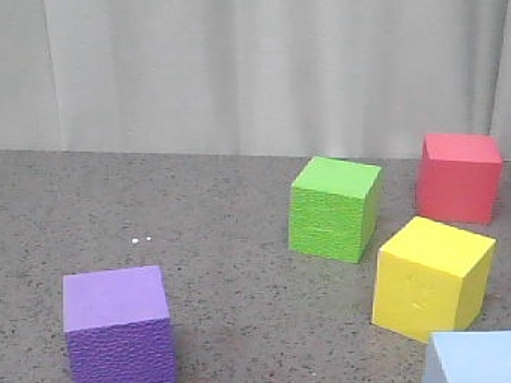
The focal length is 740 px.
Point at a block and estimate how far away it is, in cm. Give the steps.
Position in the image: (119, 332)
Edge pixels: (66, 344), (170, 328)
Span in pixels = √((170 − 66)² + (344 − 328)²) = 105 px
Actual span ≈ 5.8 cm
Depth = focal length × actual span / span in pixels = 740 × 5.8 / 105 = 40.9 cm
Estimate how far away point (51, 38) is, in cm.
69.8
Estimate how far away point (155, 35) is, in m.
0.701
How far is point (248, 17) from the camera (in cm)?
69.4
